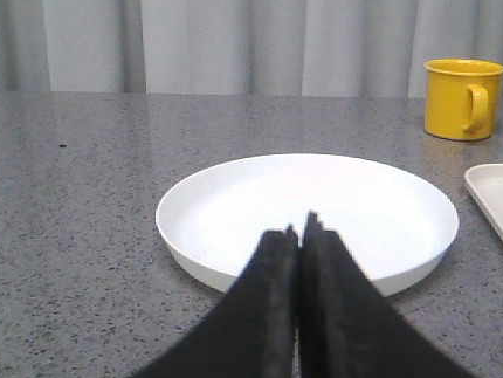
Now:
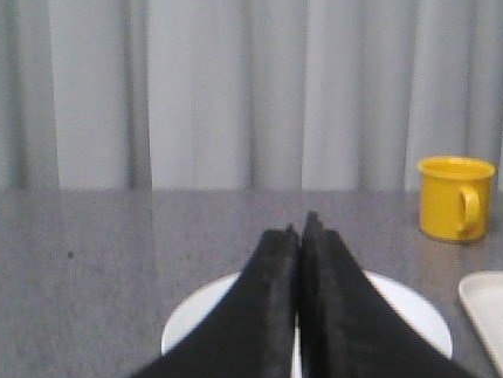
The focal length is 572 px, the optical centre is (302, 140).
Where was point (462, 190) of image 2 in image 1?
[470, 86]
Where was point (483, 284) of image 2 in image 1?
[491, 174]
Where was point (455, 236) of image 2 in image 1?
[461, 135]
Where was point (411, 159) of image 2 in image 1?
[415, 70]
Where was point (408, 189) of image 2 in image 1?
[413, 95]
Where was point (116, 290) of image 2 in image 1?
[110, 176]
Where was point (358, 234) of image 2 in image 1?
[360, 133]
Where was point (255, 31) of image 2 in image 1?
out of view
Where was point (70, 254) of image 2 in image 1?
[62, 145]
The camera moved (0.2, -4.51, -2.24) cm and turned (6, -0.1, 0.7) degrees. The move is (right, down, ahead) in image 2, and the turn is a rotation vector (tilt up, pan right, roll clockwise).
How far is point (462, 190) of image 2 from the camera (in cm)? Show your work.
In image 1: (470, 86)
Lens distortion: small
Without the rotation = (470, 86) rotated by (-6, 0.1, -0.7) degrees = (470, 144)
Disparity in y = 144 - 190 = -46 px
Pixels from centre = 144 - 140 = 4 px
Depth = (focal length · move down - pixels from centre · move ahead) / disparity = (572 · (-4.51) - 4 · (-2.24)) / (-46) = (-2579.72 - (-8.96)) / (-46) = -2570.76 / (-46) = 55.9 cm
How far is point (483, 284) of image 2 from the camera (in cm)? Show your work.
In image 1: (491, 174)
Lens distortion: small
Without the rotation = (491, 174) rotated by (-6, 0.1, -0.7) degrees = (495, 232)
Disparity in y = 232 - 284 = -52 px
Pixels from centre = 232 - 140 = 92 px
Depth = (focal length · move down - pixels from centre · move ahead) / disparity = (572 · (-4.51) - 92 · (-2.24)) / (-52) = (-2579.72 - (-206.08)) / (-52) = -2373.64 / (-52) = 45.6 cm
